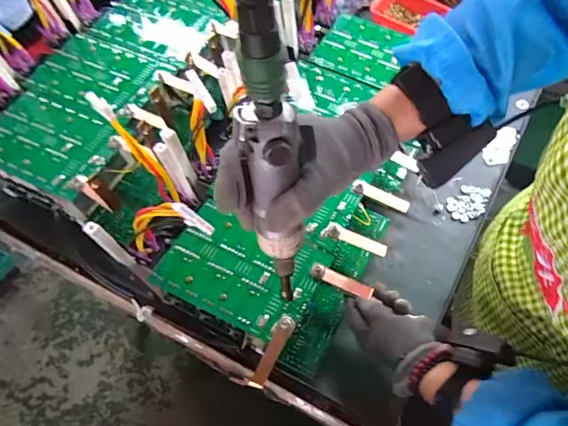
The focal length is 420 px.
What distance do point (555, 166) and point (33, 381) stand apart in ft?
4.937

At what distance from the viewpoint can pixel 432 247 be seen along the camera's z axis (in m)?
0.641

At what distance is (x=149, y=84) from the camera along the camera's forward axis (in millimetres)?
668

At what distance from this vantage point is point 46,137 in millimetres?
639

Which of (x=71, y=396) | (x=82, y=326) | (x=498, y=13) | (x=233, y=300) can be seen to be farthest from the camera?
(x=82, y=326)

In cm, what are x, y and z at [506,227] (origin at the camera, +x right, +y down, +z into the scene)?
(25.7, 1.6, 45.0)

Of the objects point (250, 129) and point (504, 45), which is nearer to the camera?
point (250, 129)

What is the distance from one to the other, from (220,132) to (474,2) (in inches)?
14.58

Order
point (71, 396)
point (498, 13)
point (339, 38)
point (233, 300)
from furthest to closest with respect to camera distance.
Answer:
point (71, 396), point (339, 38), point (233, 300), point (498, 13)

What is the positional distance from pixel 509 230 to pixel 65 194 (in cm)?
54.6

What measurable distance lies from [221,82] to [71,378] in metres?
1.155

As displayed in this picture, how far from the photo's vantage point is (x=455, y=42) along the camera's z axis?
1.064 ft

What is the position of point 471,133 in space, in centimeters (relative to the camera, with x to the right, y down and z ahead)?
(16.0, -6.7, 34.1)

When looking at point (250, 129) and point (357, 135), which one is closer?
point (250, 129)

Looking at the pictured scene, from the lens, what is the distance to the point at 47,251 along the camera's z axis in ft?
2.331

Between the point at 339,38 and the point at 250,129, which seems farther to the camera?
the point at 339,38

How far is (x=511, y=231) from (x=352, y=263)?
0.735ft

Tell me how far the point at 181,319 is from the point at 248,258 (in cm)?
16.7

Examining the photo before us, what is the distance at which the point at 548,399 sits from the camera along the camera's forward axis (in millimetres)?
326

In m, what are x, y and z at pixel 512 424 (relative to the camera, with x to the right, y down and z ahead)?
(0.190, 0.176, 0.313)

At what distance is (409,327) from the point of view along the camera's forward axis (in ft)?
1.560

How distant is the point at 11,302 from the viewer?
1.482 metres

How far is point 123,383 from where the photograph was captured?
1.303 m
